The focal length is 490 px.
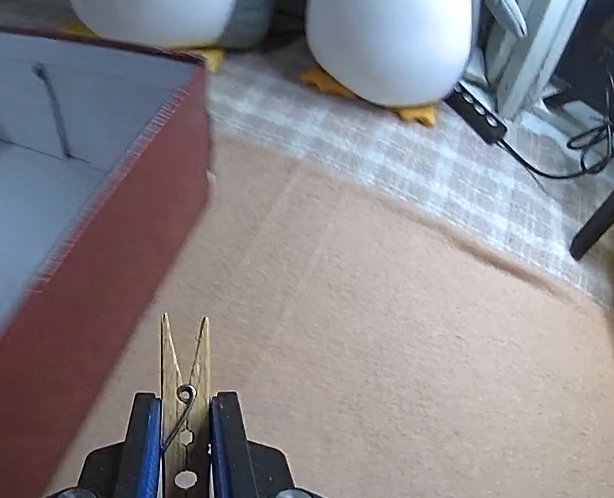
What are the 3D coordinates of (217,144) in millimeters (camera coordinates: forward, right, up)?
(311, -57, 69)

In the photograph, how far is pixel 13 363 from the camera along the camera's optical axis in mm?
125

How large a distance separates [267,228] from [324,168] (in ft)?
0.20

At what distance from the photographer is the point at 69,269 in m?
0.14

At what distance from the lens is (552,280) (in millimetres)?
298

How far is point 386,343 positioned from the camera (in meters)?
0.25

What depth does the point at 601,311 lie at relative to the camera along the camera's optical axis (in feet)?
0.96

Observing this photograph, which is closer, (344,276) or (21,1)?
(344,276)

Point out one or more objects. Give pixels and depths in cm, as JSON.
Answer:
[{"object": "tan mat", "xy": [458, 365], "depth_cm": 25.3}]

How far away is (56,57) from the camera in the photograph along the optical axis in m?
0.21

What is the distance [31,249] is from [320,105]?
0.22m

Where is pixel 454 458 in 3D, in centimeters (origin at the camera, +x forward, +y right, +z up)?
(22.4, 8.0, -10.2)

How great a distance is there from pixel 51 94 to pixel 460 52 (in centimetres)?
26.6

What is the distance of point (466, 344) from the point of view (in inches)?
10.26

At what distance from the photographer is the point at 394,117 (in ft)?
1.18

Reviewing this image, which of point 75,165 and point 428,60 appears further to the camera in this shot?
point 428,60

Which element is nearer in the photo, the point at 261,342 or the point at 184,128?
the point at 184,128

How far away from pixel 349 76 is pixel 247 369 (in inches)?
8.57
